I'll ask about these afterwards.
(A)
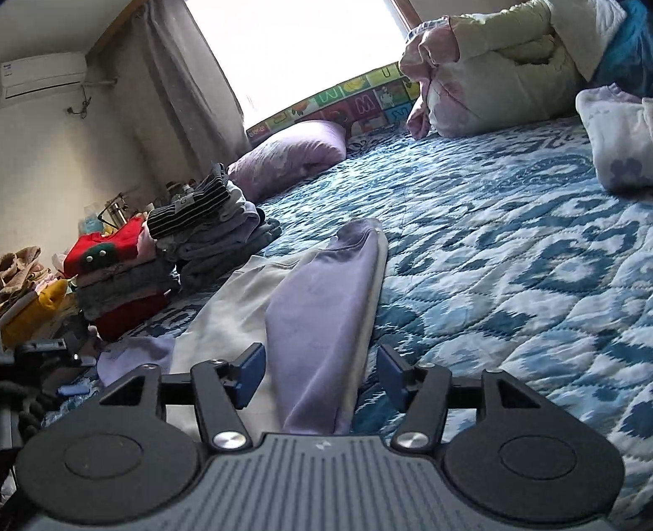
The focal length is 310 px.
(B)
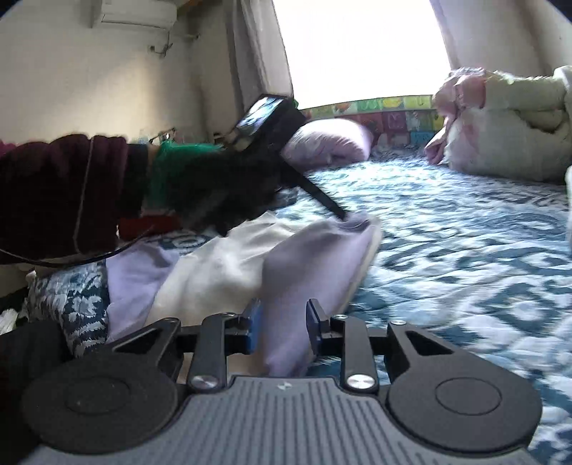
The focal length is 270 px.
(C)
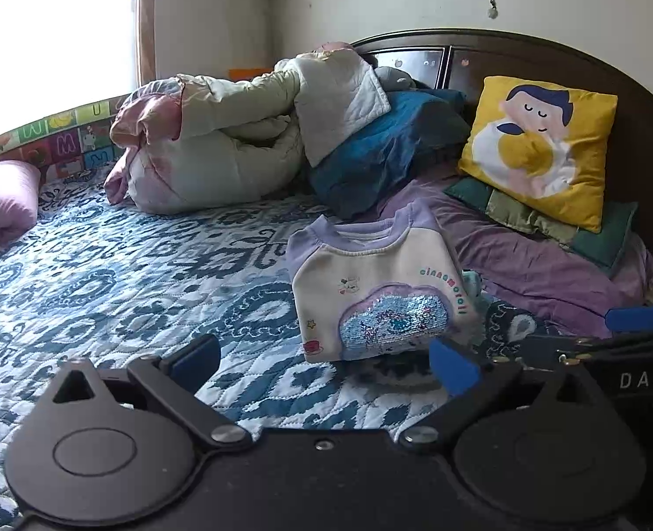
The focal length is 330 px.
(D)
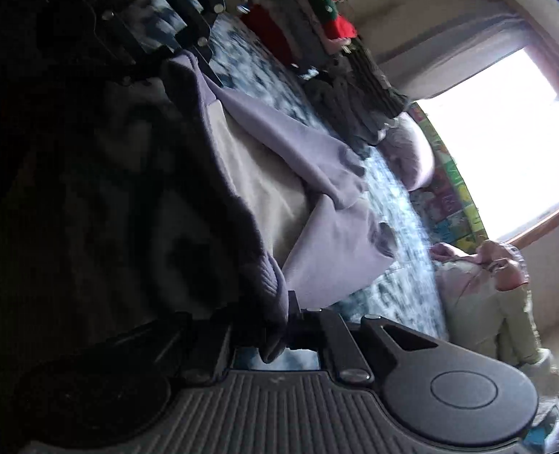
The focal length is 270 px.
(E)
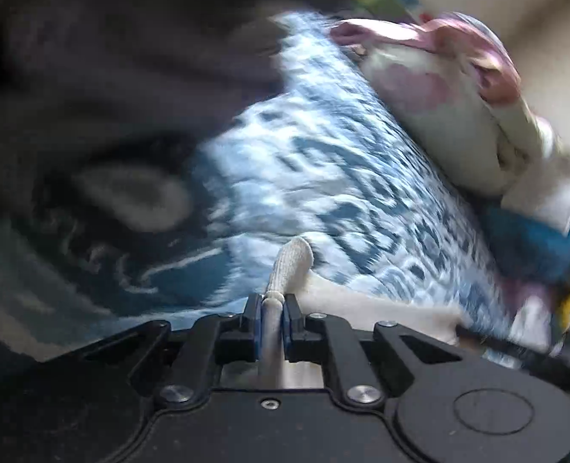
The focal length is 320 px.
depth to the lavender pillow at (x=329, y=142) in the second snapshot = 1.31 metres
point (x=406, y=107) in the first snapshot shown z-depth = 1.62 metres
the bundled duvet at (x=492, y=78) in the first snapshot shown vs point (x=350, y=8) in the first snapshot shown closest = the bundled duvet at (x=492, y=78) in the first snapshot shown
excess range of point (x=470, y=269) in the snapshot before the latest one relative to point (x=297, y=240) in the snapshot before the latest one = 0.69 metres
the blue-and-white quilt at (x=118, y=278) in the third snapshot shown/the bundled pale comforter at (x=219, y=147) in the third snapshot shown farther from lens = the bundled pale comforter
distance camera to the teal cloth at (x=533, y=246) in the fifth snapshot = 0.77 metres
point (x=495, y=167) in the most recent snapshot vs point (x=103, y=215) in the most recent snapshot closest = point (x=103, y=215) in the most recent snapshot
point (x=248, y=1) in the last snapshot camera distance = 0.13 metres
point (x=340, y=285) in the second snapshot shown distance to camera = 0.25 metres
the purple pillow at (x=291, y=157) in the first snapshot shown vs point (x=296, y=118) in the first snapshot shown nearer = the purple pillow at (x=291, y=157) in the first snapshot shown
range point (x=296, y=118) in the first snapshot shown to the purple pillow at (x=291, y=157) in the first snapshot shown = 0.60 metres
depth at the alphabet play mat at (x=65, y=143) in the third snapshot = 1.16 metres
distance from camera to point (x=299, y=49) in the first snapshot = 1.60 metres
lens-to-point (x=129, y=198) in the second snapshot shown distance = 0.25 metres
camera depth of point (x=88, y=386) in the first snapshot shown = 0.40 metres
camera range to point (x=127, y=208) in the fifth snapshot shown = 0.16 metres
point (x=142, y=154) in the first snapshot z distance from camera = 2.12 metres
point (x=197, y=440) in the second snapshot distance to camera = 0.04 metres
